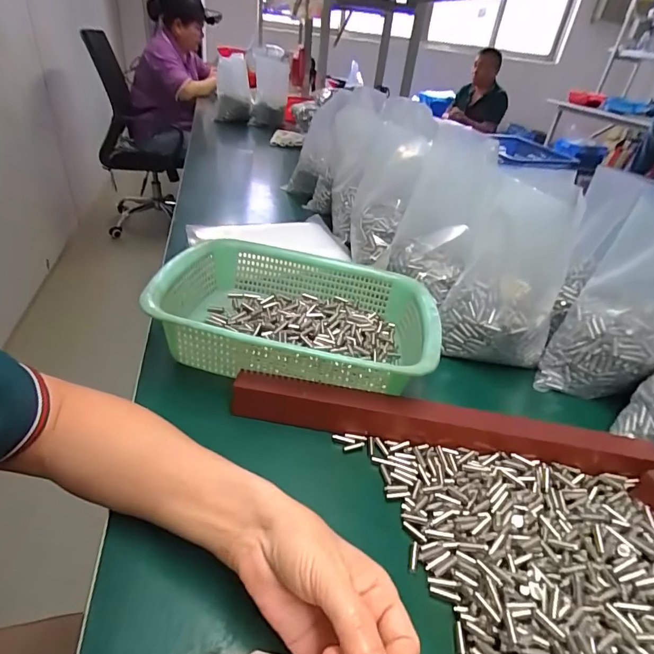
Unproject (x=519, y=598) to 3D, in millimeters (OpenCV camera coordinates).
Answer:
(127, 179, 280)

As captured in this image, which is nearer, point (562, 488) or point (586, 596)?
point (586, 596)

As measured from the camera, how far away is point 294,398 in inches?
15.35

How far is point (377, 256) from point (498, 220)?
203 millimetres

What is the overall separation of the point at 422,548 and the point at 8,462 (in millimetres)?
314

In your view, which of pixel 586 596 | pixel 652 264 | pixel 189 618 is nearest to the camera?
pixel 189 618

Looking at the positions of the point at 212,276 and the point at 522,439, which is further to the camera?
the point at 212,276

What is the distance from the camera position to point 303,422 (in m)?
0.407

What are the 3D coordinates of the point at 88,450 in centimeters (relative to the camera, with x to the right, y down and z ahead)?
(-17.1, 8.9, 30.5)

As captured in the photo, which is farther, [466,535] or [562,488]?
[562,488]

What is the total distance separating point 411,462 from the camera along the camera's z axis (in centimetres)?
38.7

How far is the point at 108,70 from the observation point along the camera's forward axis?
1.764 metres

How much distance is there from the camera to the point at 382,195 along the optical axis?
72.9cm

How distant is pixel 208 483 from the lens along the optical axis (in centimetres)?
27.8

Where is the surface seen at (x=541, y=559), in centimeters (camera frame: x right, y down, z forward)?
(15.7, 17.0, 31.0)

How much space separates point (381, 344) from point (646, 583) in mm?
308

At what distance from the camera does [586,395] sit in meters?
0.505

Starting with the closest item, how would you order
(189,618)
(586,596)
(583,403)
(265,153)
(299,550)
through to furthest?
(299,550) < (189,618) < (586,596) < (583,403) < (265,153)

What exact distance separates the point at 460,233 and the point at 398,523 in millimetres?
387

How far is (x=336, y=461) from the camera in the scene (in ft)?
1.276

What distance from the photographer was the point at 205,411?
42.2 cm

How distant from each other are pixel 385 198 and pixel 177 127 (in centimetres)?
170.9

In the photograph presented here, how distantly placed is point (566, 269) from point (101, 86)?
1.950m
